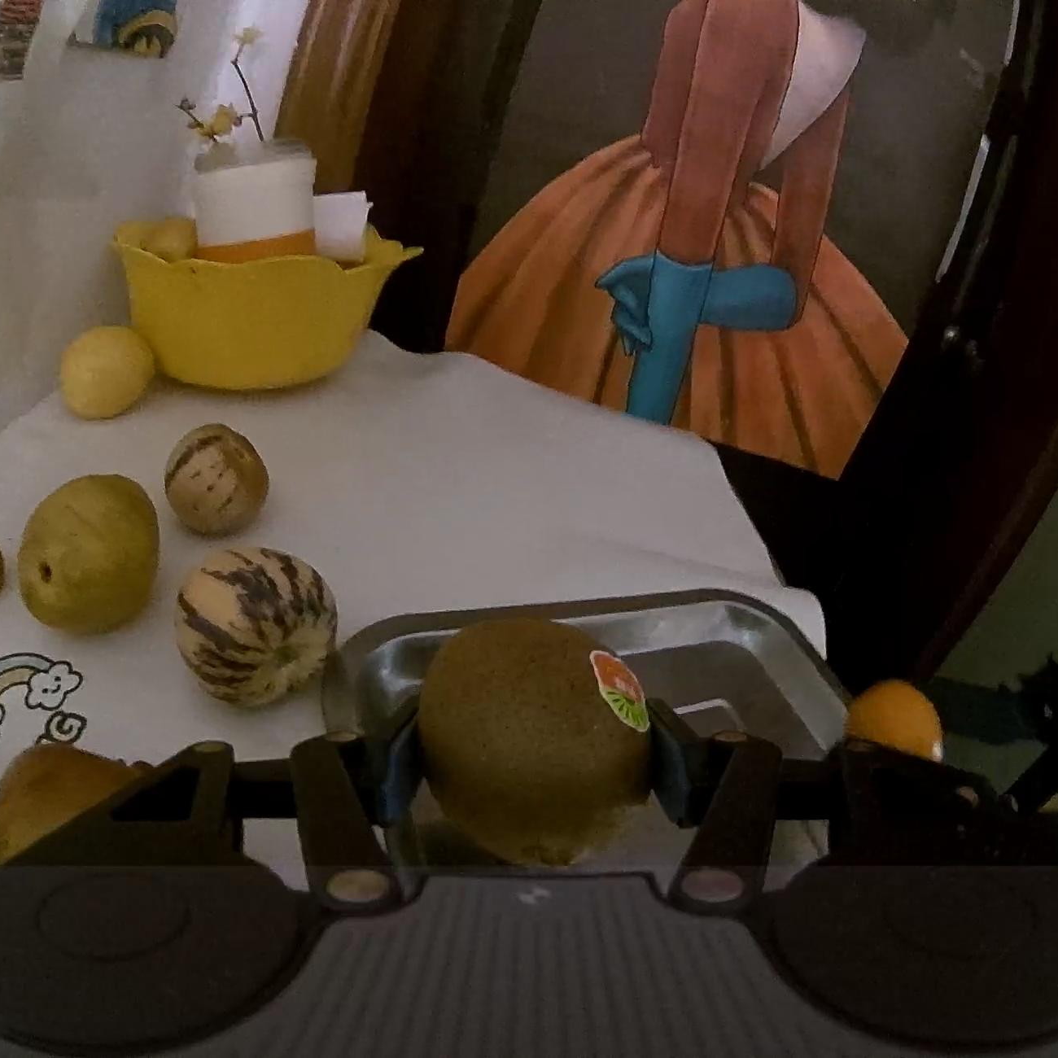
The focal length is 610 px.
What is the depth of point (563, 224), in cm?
61.1
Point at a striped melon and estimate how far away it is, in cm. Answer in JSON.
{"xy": [255, 611], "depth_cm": 15.8}
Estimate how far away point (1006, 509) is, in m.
0.598
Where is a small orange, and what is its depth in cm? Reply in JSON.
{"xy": [894, 718], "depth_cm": 15.6}
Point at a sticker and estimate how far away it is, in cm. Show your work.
Position in the image: (618, 684)
Edge pixels: (599, 650), (644, 732)
Span in the image = √((644 − 599)² + (732 − 650)²) = 94 px
Physical span ≈ 2.2 cm
Distance = focal length × physical span / span in the image = 610 × 2.2 / 94 = 14.3 cm
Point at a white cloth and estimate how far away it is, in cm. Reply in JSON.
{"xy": [432, 483], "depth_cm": 32.3}
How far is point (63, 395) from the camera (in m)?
0.287
